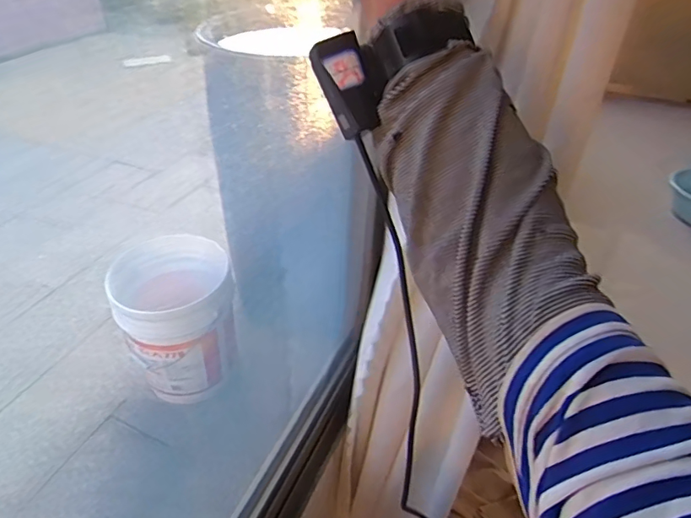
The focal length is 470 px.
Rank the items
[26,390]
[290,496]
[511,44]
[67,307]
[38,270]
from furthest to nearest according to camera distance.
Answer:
[38,270] → [67,307] → [26,390] → [290,496] → [511,44]

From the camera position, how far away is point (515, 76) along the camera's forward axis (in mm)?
425

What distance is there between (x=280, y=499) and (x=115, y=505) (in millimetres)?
657

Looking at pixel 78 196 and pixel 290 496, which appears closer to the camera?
pixel 290 496

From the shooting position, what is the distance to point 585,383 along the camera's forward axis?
224mm

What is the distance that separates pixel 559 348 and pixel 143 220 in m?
2.13

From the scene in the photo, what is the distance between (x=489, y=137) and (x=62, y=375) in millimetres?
1580

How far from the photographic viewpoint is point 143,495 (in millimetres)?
1127

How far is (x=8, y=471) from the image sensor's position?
3.891 feet

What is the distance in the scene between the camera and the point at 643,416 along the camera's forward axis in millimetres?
215

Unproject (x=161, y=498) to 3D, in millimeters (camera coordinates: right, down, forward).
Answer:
(-452, 587, 1126)

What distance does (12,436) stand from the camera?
49.88 inches

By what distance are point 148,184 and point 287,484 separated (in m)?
2.03

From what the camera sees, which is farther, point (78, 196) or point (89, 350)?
point (78, 196)

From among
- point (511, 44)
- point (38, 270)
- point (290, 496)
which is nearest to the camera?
point (511, 44)

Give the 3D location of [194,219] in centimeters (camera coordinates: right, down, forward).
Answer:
(-67.2, -17.4, 204.7)

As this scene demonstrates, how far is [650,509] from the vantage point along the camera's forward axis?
7.84 inches

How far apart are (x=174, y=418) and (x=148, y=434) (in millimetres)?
77

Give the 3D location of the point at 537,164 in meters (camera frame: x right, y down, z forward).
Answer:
(0.113, -0.056, 0.292)

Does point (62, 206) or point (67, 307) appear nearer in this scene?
point (67, 307)

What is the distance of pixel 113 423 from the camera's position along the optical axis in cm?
130.4

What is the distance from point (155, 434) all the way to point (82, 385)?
0.36 meters

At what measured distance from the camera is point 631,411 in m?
0.22
